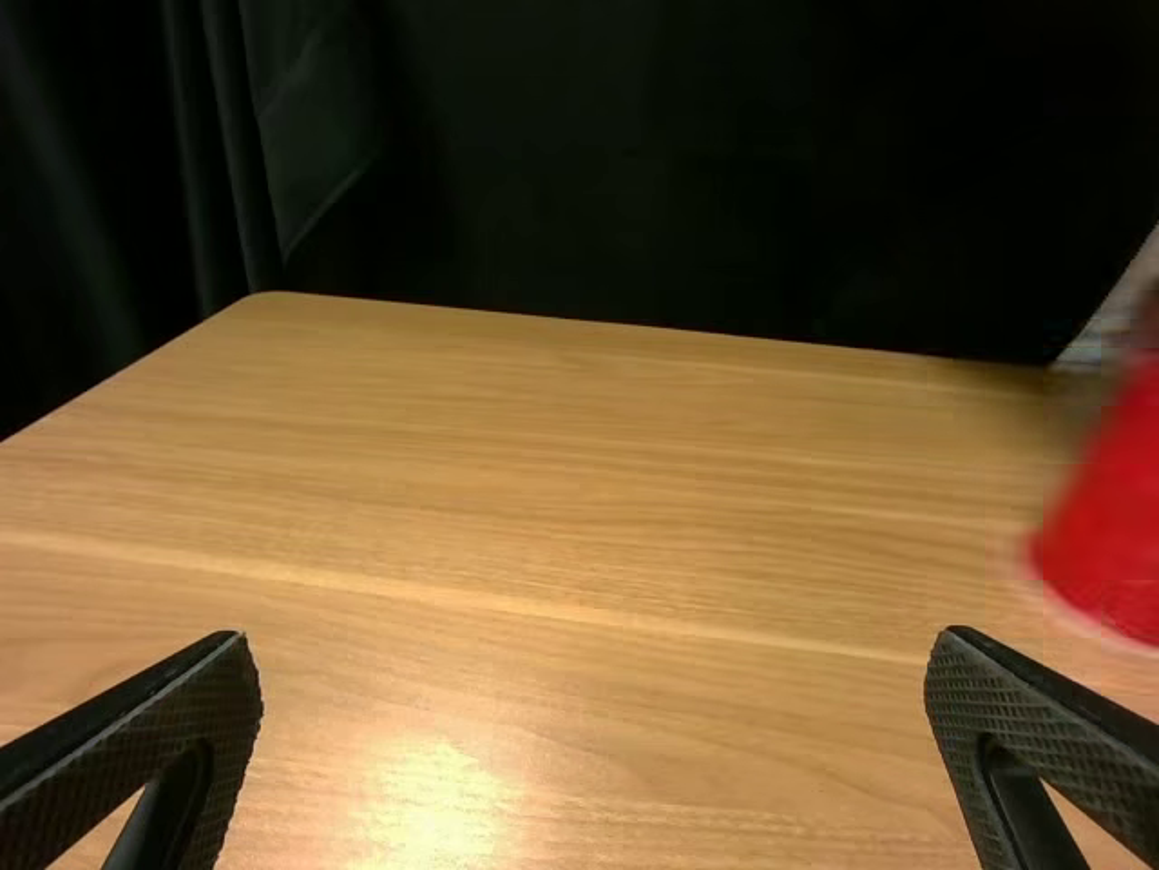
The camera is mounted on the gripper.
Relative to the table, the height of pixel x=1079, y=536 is 3.2cm.
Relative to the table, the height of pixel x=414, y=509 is 0.0cm.
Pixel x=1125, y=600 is 1.8cm above the table.
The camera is 23.3cm above the table.
